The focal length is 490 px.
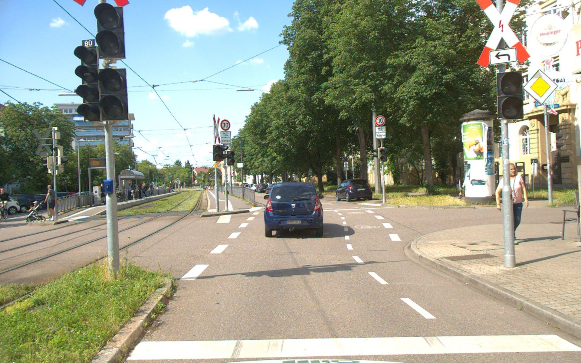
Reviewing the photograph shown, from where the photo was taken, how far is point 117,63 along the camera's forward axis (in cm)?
738

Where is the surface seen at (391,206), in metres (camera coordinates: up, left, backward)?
(-1.36, -4.91, -24.88)

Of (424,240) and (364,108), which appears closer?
(424,240)

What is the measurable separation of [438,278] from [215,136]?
16985 mm

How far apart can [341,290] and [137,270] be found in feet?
10.9

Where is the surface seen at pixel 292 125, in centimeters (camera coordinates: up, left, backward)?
(438, 21, -4188)

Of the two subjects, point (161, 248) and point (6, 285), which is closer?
point (6, 285)

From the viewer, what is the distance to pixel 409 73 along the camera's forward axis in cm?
2796

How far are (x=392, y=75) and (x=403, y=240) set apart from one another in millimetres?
18249

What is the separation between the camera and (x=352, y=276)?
27.5 feet

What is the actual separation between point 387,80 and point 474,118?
609 centimetres

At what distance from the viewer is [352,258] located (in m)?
10.1

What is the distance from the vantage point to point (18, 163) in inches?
2438

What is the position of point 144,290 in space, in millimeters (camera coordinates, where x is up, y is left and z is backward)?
(-1421, 2005, -6489)

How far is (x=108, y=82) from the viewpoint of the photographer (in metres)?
7.24

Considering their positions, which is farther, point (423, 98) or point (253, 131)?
point (253, 131)

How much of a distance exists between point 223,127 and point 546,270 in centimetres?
2085

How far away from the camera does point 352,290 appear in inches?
279

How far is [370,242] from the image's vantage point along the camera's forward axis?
41.9 feet

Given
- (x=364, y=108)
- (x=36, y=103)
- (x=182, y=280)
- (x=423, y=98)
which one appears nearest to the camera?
(x=182, y=280)

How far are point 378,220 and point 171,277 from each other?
11.7m

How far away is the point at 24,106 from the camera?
6440 cm

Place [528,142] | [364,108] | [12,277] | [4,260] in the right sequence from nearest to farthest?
[12,277] → [4,260] → [364,108] → [528,142]
